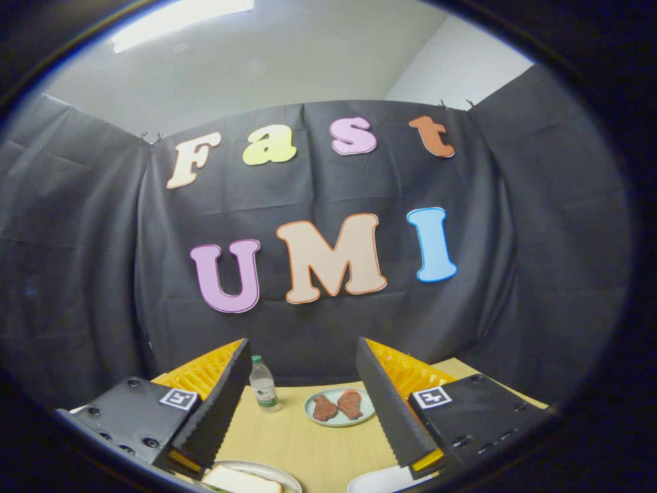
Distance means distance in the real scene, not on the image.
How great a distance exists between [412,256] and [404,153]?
473 mm

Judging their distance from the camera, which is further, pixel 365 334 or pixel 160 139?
pixel 160 139

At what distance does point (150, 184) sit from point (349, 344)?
1.227 metres

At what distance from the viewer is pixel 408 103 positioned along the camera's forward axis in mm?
829

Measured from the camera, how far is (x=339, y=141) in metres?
0.823

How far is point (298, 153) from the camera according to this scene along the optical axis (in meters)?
0.825

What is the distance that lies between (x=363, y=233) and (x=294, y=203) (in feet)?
0.909

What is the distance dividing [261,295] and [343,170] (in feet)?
2.020

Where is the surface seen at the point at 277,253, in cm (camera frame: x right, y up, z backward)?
(-18.1, -2.9, -78.4)

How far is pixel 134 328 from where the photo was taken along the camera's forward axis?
24.46 inches

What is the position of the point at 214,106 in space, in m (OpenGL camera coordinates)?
(-0.905, 1.360, -1.331)

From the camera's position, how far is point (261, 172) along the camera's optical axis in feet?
2.686

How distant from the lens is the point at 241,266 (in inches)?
30.63

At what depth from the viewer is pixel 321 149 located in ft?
2.706

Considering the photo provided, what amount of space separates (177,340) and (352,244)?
2.787 ft

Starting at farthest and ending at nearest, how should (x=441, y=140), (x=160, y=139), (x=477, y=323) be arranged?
(x=160, y=139)
(x=441, y=140)
(x=477, y=323)

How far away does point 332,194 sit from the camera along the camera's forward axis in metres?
0.804

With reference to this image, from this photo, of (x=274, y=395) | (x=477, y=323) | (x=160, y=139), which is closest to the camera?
(x=274, y=395)

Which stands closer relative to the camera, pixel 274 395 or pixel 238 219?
pixel 274 395

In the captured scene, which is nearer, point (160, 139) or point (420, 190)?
point (420, 190)

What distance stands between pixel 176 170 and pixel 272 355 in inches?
40.47

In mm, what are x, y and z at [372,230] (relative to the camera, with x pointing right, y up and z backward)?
(158, 66, -789)

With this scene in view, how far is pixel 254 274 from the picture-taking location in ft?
2.539
